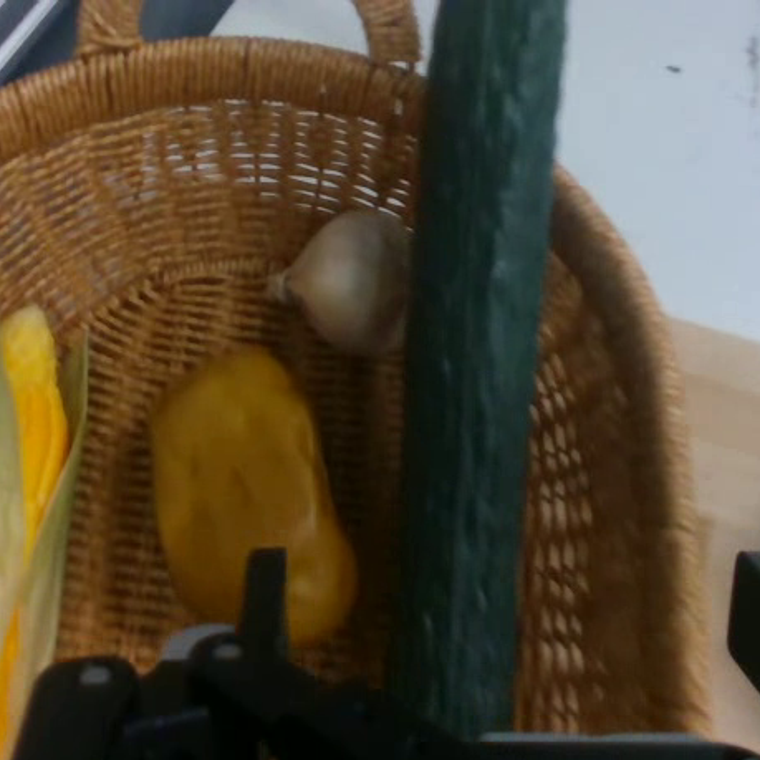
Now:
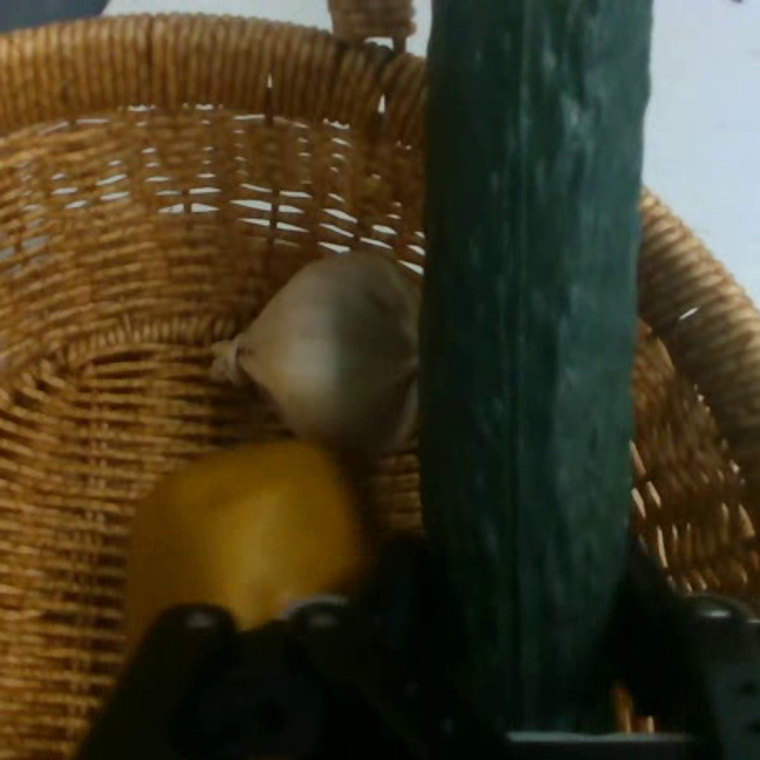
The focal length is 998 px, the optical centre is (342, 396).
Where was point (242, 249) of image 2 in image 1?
[293, 212]
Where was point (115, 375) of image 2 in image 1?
[195, 293]
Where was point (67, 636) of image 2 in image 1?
[147, 467]
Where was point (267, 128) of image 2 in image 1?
[319, 122]
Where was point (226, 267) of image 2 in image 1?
[280, 224]
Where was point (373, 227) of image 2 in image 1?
[387, 200]
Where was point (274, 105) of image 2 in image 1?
[325, 104]
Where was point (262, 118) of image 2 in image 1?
[316, 114]
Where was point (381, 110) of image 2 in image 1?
[397, 112]
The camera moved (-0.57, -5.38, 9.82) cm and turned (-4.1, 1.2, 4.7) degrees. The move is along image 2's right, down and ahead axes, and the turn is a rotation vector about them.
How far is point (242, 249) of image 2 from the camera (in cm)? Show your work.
In image 1: (293, 212)
Lens distortion: small
Corrected for the turn = (293, 212) rotated by (4.1, -1.2, -4.7) degrees = (253, 142)
Shift in y = 142 - 249 = -107 px
Pixels from centre = 142 - 396 = -254 px
Depth = (focal length × move down - pixels from centre × move ahead) / shift = (998 × (-5.38) - (-254) × 9.82) / (-107) = (-5369.24 - (-2494.28)) / (-107) = -2874.96 / (-107) = 26.9 cm
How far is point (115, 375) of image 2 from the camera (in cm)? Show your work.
In image 1: (195, 293)
Lens distortion: small
Corrected for the turn = (195, 293) rotated by (4.1, -1.2, -4.7) degrees = (161, 233)
Shift in y = 233 - 375 = -142 px
Pixels from centre = 233 - 396 = -163 px
Depth = (focal length × move down - pixels from centre × move ahead) / shift = (998 × (-5.38) - (-163) × 9.82) / (-142) = (-5369.24 - (-1600.66)) / (-142) = -3768.58 / (-142) = 26.5 cm
